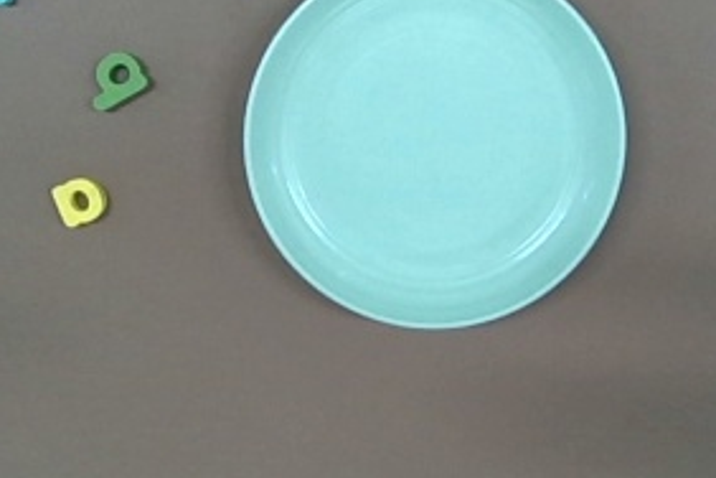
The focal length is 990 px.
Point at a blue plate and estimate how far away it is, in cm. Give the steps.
Pixel: (435, 110)
Edges: (245, 139), (625, 139)
Size in pixels = 625 - 245 = 380 px
Real size: about 19.9 cm
Depth = focal length * real size / size in pixels = 990 * 19.9 / 380 = 51.8 cm
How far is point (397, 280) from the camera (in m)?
0.542
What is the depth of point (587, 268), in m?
0.550
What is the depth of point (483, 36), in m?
0.521
